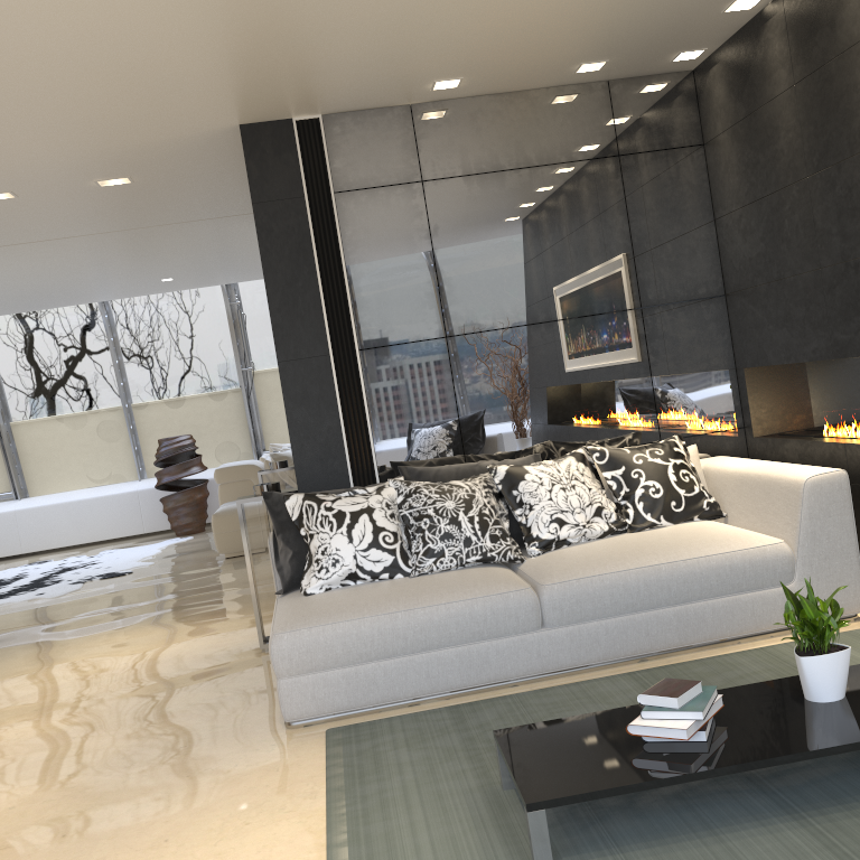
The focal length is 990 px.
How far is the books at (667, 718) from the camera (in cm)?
296.1
